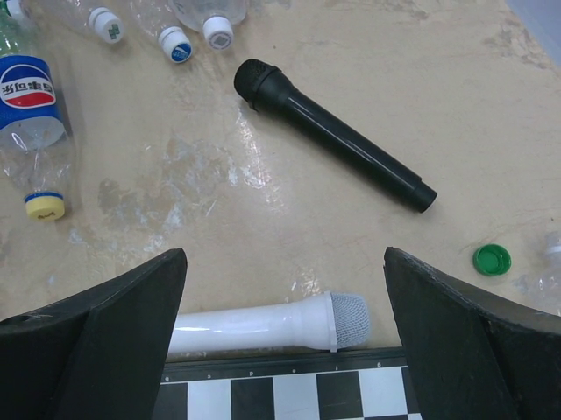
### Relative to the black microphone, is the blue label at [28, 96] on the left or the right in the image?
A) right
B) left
B)

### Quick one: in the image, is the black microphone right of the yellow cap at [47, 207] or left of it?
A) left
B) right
B)

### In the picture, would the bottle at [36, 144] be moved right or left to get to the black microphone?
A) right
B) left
A)

